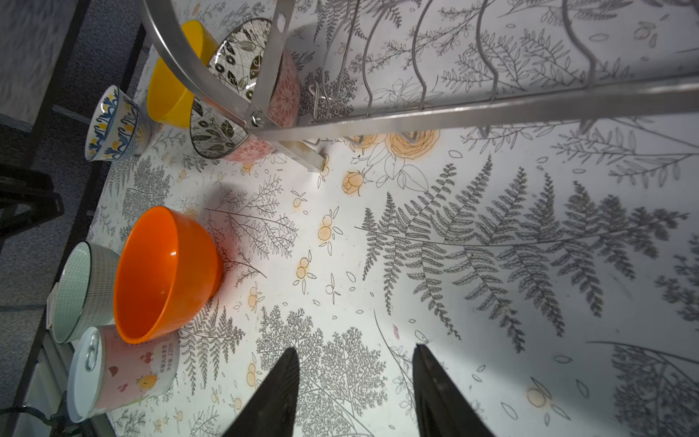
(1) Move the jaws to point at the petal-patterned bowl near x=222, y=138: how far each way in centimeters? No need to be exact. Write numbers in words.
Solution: left by thirteen centimetres, up by five centimetres
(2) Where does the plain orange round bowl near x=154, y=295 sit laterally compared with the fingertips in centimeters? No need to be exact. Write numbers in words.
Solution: left by twenty centimetres
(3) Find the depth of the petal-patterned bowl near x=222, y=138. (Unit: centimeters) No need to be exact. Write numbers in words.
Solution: twenty-four centimetres
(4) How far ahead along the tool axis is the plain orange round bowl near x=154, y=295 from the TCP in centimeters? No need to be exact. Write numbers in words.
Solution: thirteen centimetres
